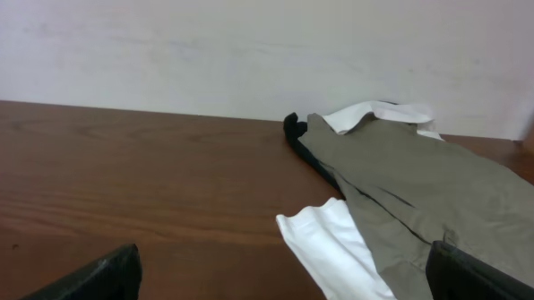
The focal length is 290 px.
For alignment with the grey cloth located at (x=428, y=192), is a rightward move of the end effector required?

Yes.

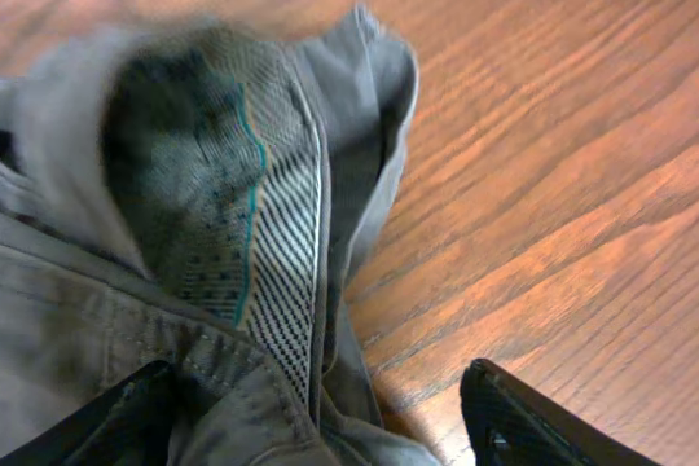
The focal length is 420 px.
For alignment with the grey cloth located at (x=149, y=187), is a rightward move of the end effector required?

No.

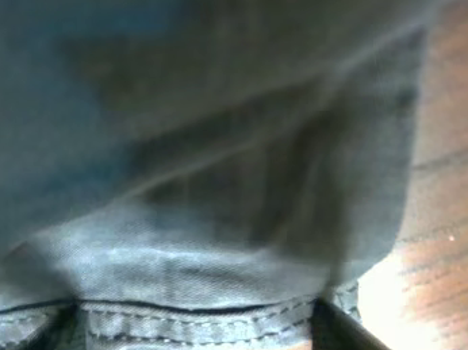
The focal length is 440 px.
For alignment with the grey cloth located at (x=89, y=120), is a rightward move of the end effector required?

No.

